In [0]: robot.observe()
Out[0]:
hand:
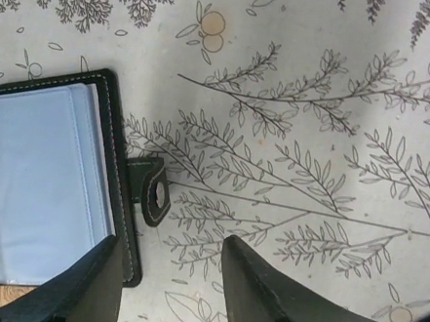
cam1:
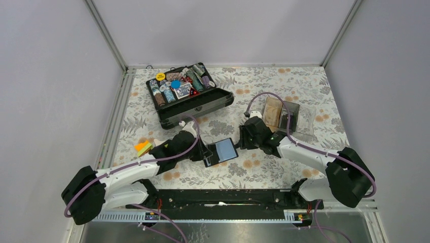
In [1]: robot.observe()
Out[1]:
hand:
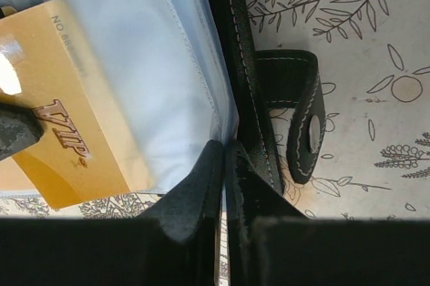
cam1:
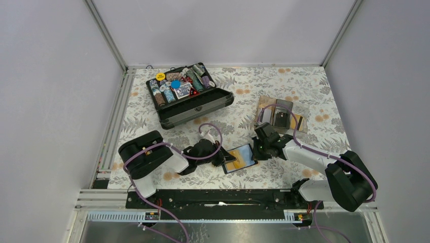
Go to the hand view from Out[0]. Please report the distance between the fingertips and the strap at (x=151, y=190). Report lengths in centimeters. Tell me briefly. My estimate: 3.7 cm.
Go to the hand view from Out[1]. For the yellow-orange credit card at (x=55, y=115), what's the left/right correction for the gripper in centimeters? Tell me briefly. Best guess: 6.7 cm left.
